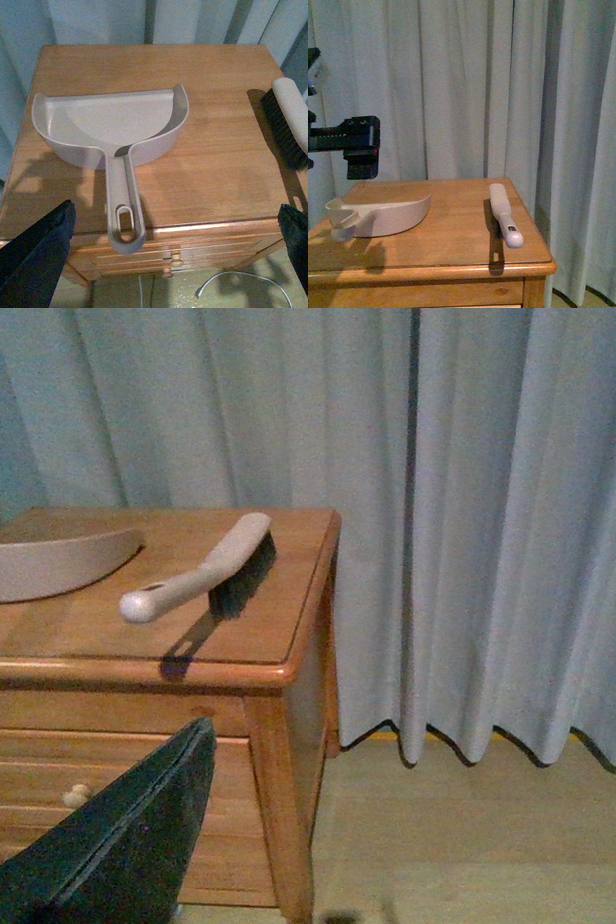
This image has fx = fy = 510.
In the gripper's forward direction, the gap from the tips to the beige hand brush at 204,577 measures 0.33 m.
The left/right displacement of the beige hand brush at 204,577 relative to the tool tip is 0.16 m to the left.
